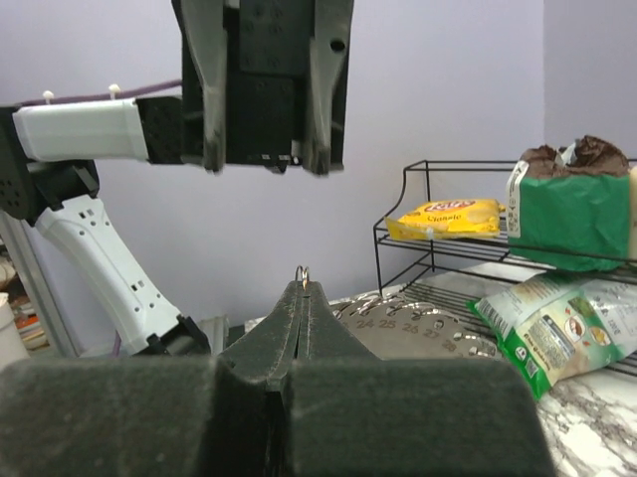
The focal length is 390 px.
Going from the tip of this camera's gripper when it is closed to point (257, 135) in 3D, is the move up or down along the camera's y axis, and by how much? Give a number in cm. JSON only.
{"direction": "up", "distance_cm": 7.7}

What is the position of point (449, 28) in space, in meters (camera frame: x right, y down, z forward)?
(0.242, -0.402, 0.731)

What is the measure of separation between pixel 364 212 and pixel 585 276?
41.0 cm

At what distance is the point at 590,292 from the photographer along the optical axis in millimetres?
492

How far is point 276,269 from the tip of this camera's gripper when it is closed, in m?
0.657

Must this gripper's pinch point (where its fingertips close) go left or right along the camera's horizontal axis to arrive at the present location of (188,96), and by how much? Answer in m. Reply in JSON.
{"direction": "left", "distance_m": 0.063}

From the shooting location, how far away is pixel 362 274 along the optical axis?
0.842 m

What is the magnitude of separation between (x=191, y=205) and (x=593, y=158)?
24.92 inches

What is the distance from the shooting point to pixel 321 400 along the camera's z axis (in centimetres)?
3.2

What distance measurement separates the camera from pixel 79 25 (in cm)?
60.5

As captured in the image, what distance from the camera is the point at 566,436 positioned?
42.8 centimetres

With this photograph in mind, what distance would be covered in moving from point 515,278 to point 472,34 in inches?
18.96

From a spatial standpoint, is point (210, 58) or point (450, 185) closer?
point (210, 58)

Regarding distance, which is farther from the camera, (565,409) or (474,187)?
(474,187)

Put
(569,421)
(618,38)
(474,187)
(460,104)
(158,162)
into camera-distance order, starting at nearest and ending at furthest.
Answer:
(158,162)
(569,421)
(618,38)
(460,104)
(474,187)

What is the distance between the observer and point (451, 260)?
85.3cm

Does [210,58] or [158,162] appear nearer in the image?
[210,58]

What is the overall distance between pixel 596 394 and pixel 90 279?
63.1 cm

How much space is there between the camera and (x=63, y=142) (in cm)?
38.8

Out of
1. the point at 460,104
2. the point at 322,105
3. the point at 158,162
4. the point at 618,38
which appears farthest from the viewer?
the point at 460,104

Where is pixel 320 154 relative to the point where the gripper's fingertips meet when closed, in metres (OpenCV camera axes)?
(0.006, -0.055, 0.013)

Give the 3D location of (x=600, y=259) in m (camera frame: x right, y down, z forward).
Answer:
(0.340, 0.023, 0.470)

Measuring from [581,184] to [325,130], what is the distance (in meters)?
0.423

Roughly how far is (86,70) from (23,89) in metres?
0.101

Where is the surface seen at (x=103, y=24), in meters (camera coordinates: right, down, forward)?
(-0.346, -0.343, 0.612)

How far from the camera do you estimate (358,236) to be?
2.673 feet

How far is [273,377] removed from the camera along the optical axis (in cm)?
6.5
